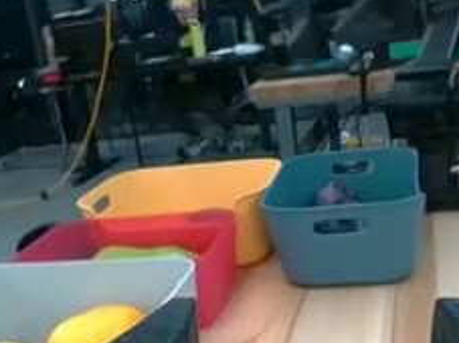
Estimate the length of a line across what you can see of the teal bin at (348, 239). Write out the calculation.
Actual span ≈ 13.8 cm
Edges: (264, 223), (426, 212)
Apparent span = √((426 − 264)² + (223 − 212)²) = 162 px
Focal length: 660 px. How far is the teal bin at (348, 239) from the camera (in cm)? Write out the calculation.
Depth = focal length × actual span ÷ apparent span = 660 × 13.8 ÷ 162 = 56.2 cm
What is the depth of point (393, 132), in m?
0.735
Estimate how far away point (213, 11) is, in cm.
375.6
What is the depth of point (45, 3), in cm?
398.5
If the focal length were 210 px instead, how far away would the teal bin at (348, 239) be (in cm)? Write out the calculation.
Depth = focal length × actual span ÷ apparent span = 210 × 13.8 ÷ 162 = 17.9 cm
